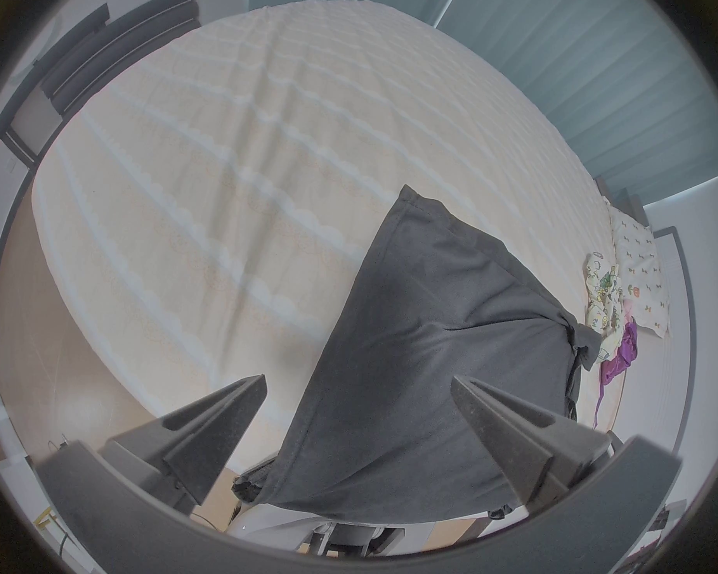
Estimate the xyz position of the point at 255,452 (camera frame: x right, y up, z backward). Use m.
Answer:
(-0.090, -0.147, -0.134)

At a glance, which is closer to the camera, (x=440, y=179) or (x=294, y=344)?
(x=294, y=344)

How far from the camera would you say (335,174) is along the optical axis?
19.3cm

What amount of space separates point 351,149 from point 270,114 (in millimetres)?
110

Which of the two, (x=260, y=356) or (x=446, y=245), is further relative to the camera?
(x=446, y=245)

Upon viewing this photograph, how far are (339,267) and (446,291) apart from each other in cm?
11.4

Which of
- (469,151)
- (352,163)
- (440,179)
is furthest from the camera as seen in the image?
(469,151)

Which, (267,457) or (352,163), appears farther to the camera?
(352,163)

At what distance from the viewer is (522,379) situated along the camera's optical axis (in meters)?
0.22

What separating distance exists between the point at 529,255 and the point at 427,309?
0.23m

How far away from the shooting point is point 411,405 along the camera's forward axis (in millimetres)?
176

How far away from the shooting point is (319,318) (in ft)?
0.55

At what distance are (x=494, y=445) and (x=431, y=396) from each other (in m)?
0.14

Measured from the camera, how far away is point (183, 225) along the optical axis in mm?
145

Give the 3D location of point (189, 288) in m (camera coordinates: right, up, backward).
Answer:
(-0.146, -0.002, -0.141)

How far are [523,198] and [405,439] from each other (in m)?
0.42

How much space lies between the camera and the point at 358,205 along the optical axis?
0.20m

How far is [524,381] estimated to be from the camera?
0.22 meters

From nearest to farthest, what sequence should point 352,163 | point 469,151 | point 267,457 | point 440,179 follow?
point 267,457 → point 352,163 → point 440,179 → point 469,151

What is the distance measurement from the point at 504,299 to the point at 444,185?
166 mm

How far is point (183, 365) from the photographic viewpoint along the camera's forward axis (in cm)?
13.1

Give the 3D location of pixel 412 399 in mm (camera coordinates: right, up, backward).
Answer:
(52, -109, -177)

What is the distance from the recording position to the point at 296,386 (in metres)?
0.15
